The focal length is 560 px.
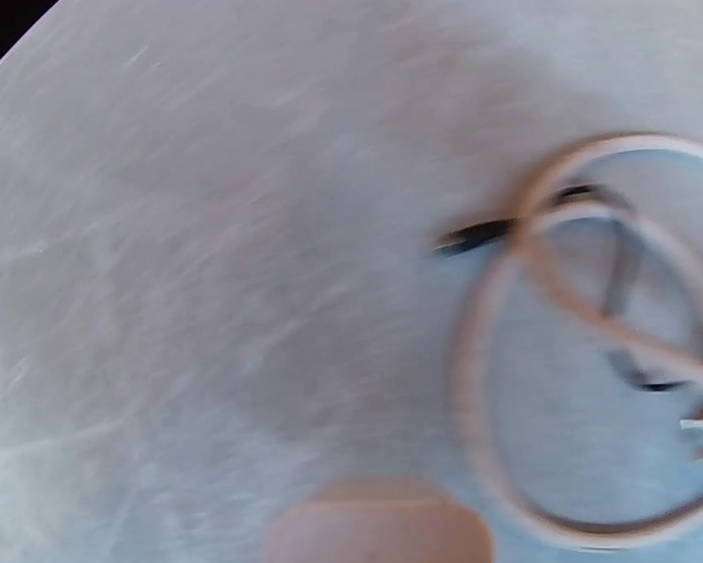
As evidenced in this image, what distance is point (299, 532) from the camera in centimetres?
6.2

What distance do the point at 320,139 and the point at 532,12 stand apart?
127mm

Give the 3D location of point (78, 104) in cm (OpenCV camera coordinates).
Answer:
(-11.7, -7.7, 21.0)

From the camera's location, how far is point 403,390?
0.187 metres

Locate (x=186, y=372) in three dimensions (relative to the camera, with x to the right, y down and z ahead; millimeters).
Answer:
(-56, 30, 184)

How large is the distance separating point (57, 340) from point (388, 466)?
0.127 m

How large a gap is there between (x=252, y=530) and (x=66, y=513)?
69 millimetres

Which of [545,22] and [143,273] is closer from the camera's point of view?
[143,273]

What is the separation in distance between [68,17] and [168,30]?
2.39 inches

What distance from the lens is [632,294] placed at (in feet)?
0.659

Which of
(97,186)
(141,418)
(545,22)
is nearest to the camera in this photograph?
(141,418)

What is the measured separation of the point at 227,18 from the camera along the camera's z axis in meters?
0.225

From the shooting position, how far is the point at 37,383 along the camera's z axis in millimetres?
178

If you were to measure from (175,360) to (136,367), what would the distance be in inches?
0.57

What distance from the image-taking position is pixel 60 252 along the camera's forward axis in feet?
0.630

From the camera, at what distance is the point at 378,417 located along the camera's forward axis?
0.602 feet

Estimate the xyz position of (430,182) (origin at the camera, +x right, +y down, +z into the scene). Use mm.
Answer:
(30, -37, 208)

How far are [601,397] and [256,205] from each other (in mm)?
145

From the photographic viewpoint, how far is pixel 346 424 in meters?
0.182

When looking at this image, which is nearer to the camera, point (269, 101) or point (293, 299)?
point (293, 299)

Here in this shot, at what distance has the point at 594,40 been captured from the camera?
236 millimetres

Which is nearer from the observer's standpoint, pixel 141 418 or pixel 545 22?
pixel 141 418

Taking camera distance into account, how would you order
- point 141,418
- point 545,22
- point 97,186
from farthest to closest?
point 545,22
point 97,186
point 141,418
